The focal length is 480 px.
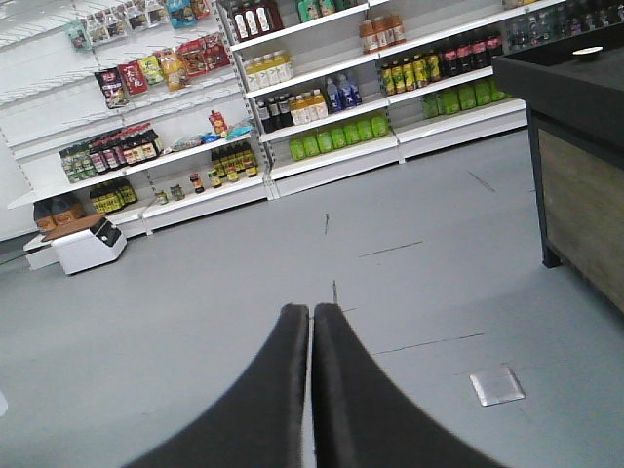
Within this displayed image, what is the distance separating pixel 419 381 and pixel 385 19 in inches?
98.27

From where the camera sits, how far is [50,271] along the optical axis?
10.929 feet

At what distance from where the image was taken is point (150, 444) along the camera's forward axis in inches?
58.83

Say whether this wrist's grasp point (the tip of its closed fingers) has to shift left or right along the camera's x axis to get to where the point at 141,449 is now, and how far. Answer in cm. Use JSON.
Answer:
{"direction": "left", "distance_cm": 50.7}

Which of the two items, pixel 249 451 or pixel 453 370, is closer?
pixel 249 451

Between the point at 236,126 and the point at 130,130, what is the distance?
0.748 meters

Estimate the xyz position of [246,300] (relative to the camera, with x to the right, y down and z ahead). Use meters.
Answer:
(-0.276, 0.352, 2.129)

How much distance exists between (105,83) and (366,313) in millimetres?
2600

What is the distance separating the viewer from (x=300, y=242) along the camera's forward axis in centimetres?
253.5

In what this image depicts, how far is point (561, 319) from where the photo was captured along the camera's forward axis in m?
1.464

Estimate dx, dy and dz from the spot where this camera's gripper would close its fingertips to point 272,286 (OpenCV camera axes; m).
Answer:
(-0.165, 0.266, 2.068)

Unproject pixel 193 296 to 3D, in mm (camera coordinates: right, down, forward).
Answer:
(-552, 363, 2318)

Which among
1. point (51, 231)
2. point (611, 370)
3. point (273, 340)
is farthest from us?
point (51, 231)

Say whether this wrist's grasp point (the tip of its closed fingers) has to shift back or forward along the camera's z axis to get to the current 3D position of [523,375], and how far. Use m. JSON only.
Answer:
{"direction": "forward", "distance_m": 1.194}

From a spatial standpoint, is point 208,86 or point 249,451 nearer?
point 249,451

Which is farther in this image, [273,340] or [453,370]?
[453,370]

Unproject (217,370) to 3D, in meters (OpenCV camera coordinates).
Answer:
(-0.323, 0.531, 1.729)

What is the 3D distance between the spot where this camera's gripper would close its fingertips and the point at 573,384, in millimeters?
1365

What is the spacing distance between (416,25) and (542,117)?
211.9 cm

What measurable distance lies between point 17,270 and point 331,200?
238.7cm

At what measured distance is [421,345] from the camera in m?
1.537

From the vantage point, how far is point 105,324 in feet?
7.645

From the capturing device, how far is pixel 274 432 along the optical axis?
66mm

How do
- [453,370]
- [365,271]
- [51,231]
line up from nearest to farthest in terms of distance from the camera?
[453,370]
[365,271]
[51,231]

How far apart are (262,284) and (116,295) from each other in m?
0.903

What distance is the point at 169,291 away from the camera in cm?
245.7

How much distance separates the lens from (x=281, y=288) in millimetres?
2146
